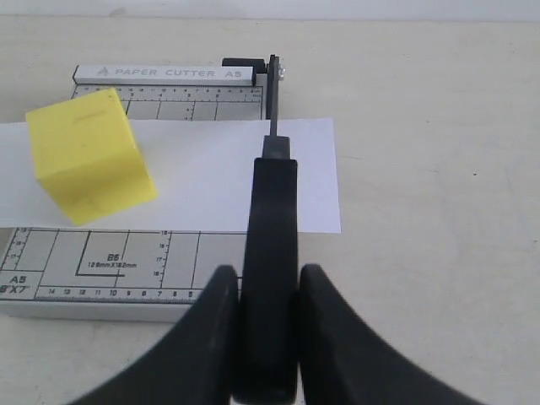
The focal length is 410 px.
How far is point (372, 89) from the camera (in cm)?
42.4
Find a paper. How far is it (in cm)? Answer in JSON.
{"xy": [199, 162], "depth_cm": 32.9}
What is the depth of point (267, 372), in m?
0.088
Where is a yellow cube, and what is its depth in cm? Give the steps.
Pixel: (89, 162)
Edges: (66, 101), (107, 214)
Apparent size = √((107 - 66)² + (214 - 101)²) = 120 px
Physical size ≈ 8.2 cm
Distance from the camera = focal length × physical size / apparent size = 410 × 8.2 / 120 = 28.0 cm
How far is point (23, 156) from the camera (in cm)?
34.0
